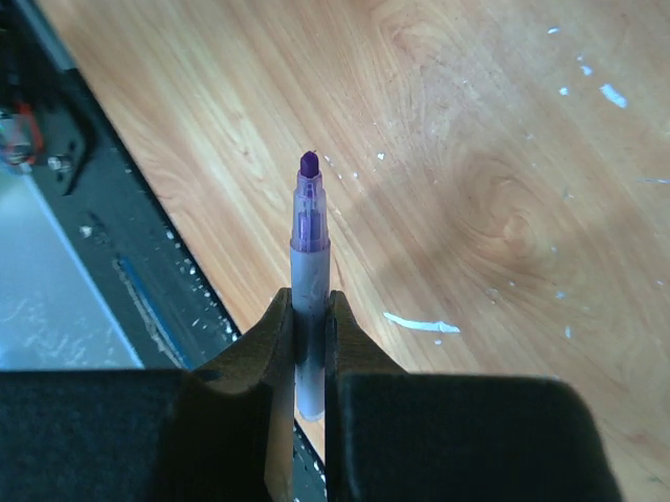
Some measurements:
nearer of pixel (118, 137) and pixel (295, 135) = pixel (295, 135)
pixel (123, 305) camera range = 12.3 inches
pixel (361, 475) depth value = 1.1 inches
pixel (196, 211) vs pixel (306, 377) nearer = pixel (306, 377)
depth to pixel (483, 26) = 5.2 inches
